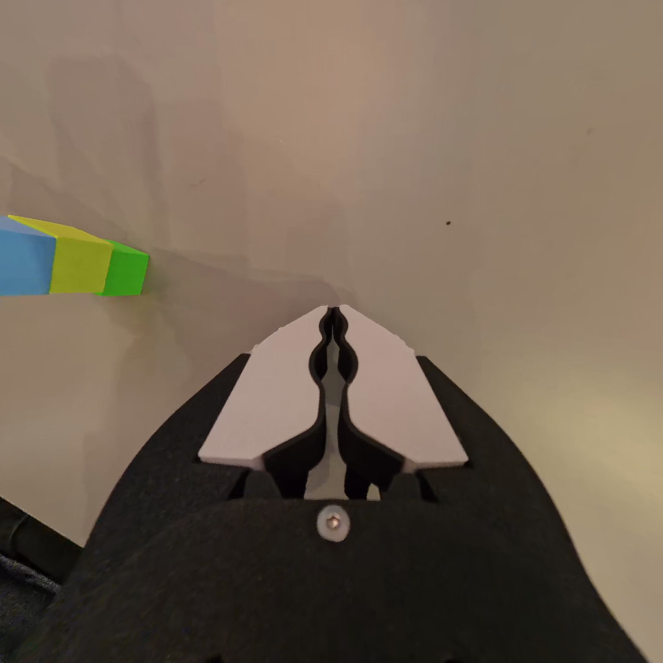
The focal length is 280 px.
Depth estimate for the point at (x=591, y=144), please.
About 0.120 m
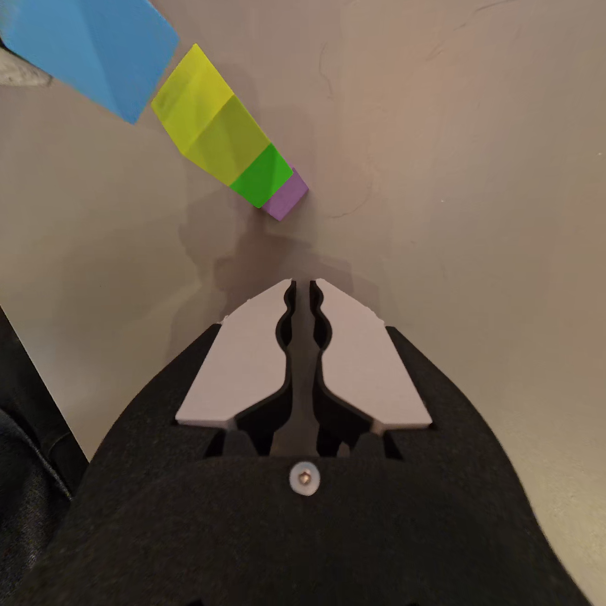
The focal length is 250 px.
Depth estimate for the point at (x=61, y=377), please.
About 0.226 m
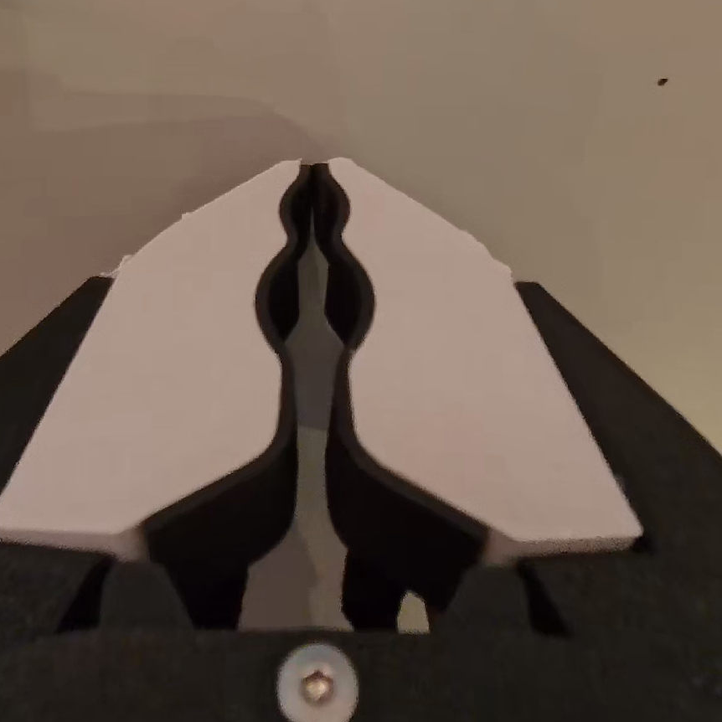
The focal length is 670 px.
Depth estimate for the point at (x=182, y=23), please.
About 0.131 m
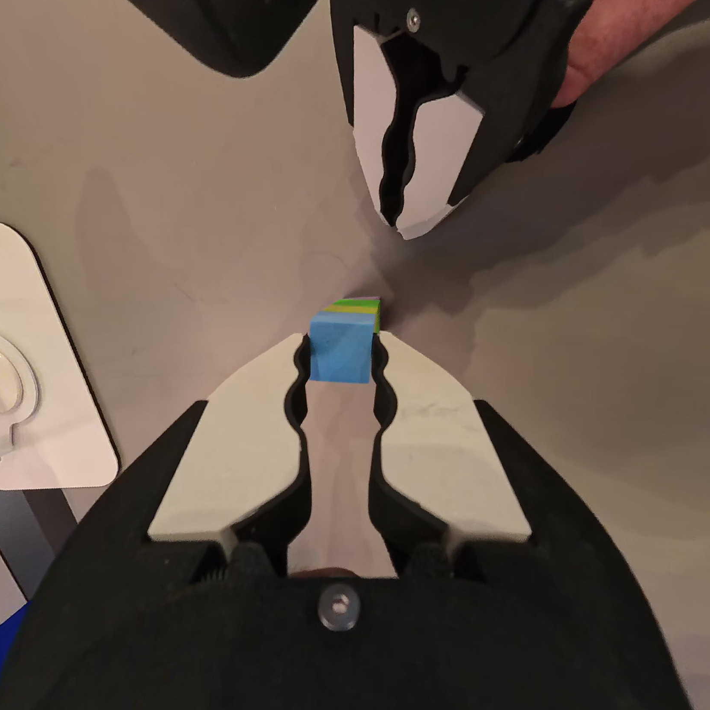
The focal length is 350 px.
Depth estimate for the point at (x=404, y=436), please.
About 0.082 m
